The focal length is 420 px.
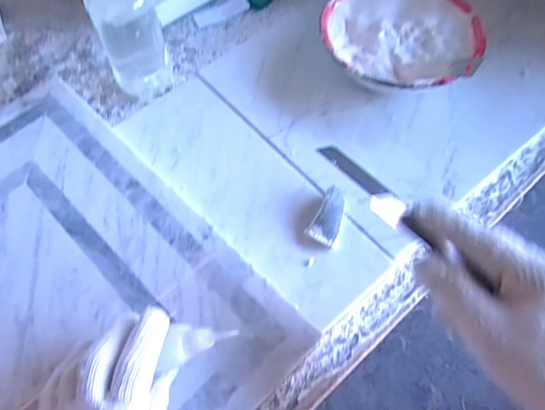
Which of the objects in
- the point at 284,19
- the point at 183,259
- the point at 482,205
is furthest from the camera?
the point at 284,19

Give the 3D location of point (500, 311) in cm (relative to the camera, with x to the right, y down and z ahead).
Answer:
(13.2, 6.2, 25.0)

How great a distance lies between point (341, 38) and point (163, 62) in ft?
0.65

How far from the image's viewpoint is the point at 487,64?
506 millimetres

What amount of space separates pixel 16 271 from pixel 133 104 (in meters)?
0.22

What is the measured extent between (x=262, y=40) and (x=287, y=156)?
7.03 inches

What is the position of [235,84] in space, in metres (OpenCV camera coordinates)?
(-0.043, -0.135, 0.481)

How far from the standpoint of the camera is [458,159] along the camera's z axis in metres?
0.44

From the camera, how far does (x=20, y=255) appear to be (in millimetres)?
363

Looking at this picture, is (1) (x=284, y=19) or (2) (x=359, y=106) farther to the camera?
(1) (x=284, y=19)

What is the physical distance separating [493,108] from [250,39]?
29.3 cm

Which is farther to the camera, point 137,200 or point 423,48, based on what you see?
point 423,48

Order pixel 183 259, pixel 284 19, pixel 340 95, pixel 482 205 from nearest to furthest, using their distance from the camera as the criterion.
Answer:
pixel 183 259 < pixel 482 205 < pixel 340 95 < pixel 284 19

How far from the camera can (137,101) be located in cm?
48.2

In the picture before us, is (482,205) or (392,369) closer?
(482,205)

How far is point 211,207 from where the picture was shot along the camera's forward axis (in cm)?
40.6

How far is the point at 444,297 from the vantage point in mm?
265

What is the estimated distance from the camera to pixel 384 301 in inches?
15.01

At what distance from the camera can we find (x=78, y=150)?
0.42 metres

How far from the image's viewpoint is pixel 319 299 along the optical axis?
1.208 ft

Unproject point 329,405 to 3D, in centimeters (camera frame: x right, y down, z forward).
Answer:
(14.1, 50.3, 104.5)

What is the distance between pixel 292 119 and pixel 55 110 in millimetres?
255

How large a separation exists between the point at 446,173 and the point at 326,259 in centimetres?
15.6
